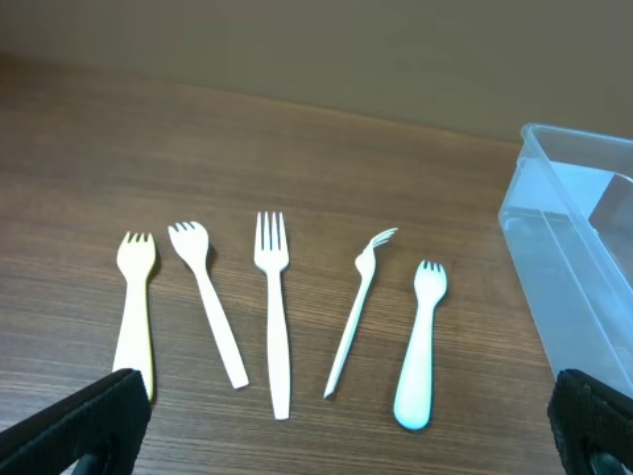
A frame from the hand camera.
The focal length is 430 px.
Q: Which one's nearer, the spot at pixel <511, 354> or the spot at pixel <251, 243>? Format: JSON
A: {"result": "spot at pixel <511, 354>"}
Q: Which one's nearer, the spot at pixel <17, 407> or the spot at pixel <87, 272>? Format: JSON
A: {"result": "spot at pixel <17, 407>"}
Q: Which one's nearer, the spot at pixel <367, 305> or the spot at pixel <557, 457>? Format: JSON
A: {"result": "spot at pixel <557, 457>"}
Q: What distance is the spot at pixel <311, 426> from the camera at, in centimeters? Format: JSON
A: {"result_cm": 24.7}
Q: Could you tell me how far apart the spot at pixel <251, 243> and the spot at pixel <311, 426> really are, in centimeters? Format: JSON
A: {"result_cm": 16.6}
Q: Please give distance of the spot at pixel <17, 407> from the spot at pixel <87, 272>. Answer in centimeters. Format: JSON
A: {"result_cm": 10.4}
